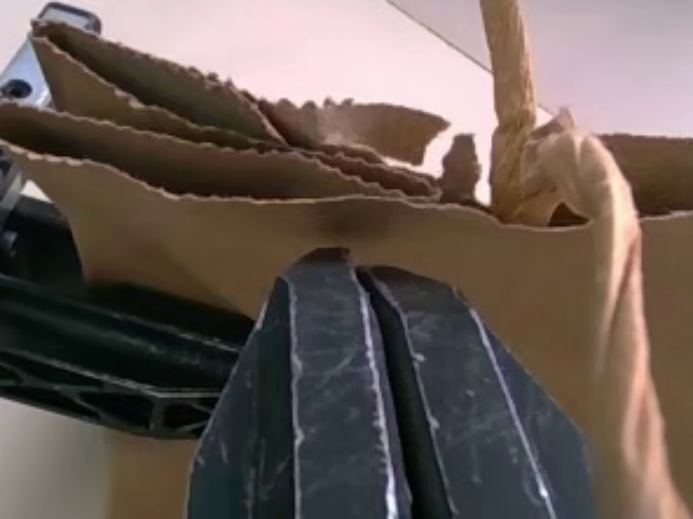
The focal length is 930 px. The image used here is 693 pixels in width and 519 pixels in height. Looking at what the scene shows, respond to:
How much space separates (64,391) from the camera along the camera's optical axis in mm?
139

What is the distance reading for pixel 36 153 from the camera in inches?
4.37

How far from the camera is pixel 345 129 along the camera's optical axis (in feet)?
0.43

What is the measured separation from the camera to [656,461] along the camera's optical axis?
2.63 inches

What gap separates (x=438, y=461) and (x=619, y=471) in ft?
0.04

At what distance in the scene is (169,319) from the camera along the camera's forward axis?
0.13m

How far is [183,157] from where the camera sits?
11.2 centimetres

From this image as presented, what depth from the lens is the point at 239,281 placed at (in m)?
0.12

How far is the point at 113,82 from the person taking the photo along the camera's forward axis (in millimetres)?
113

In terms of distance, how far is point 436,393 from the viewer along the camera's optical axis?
0.228 feet

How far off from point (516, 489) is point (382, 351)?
1.7 centimetres

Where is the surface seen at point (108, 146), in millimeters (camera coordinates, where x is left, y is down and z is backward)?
(29, -14, -111)

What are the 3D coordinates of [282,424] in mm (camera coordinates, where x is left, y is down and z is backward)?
(5, 12, -65)

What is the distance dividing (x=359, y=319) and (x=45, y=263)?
75 millimetres

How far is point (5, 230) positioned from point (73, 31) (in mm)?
40

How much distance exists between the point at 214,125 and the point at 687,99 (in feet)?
0.67

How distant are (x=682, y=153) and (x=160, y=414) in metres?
0.08

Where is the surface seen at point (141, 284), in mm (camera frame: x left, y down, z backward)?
(29, 3, -128)
